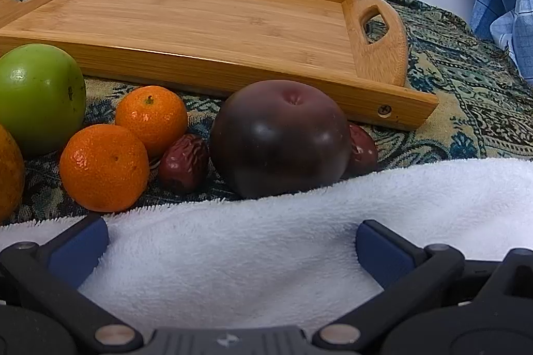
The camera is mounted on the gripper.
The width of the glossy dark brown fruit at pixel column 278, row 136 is 6.3 cm.
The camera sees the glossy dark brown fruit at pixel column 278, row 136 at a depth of 15.6 cm.
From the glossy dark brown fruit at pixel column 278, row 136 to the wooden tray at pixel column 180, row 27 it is 18.3 cm.
